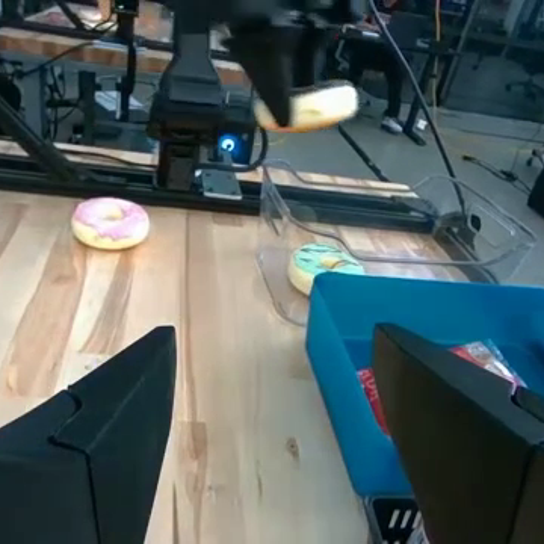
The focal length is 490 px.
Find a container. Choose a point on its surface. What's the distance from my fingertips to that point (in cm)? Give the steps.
Where the fingertips would meet: at (287, 352), depth ~ 10.9 cm
Container: at (431, 233), depth ~ 70.0 cm
Forward = object depth - fingertip depth = 70.0 - 10.9 = 59.1 cm
Right of the fingertips ~ 26.3 cm
Down from the fingertips ~ -6.9 cm
Straight-line distance = sqrt(forward**2 + right**2 + down**2) = sqrt(59.1**2 + 26.3**2 + (-6.9)**2) = 65.1 cm
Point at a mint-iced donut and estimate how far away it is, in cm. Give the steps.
Location: (318, 257)
Edges: (288, 277), (348, 254)
Apparent size = sqrt((348 - 288)**2 + (277 - 254)**2) = 64 px
Real size ~ 7.0 cm
Depth = focal length * real size / apparent size = 490 * 7.0 / 64 = 53.6 cm
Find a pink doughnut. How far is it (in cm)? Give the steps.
Location: (109, 221)
Edges: (71, 223), (148, 223)
Apparent size = 148 - 71 = 77 px
Real size ~ 8.1 cm
Depth = focal length * real size / apparent size = 490 * 8.1 / 77 = 51.5 cm
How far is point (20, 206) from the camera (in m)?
0.576
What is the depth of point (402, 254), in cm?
63.5
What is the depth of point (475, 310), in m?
0.468
